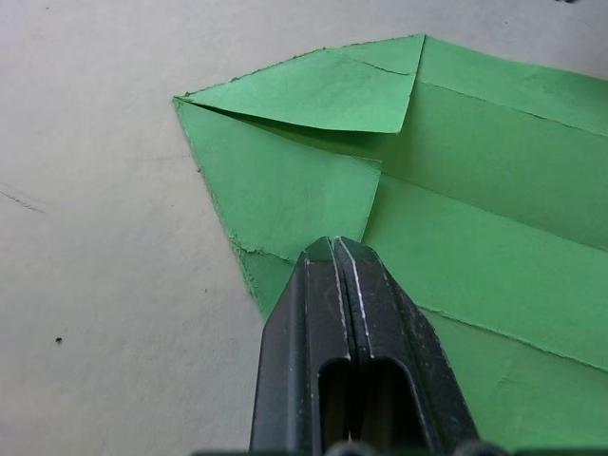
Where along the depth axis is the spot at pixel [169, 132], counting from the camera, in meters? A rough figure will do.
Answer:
0.11 m
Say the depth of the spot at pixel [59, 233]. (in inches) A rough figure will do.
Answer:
4 in
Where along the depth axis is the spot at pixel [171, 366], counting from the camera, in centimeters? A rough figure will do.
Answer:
9 cm
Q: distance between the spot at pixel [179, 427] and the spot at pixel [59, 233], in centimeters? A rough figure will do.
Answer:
6 cm
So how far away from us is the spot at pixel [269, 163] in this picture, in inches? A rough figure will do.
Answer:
4 in
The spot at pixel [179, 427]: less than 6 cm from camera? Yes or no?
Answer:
no
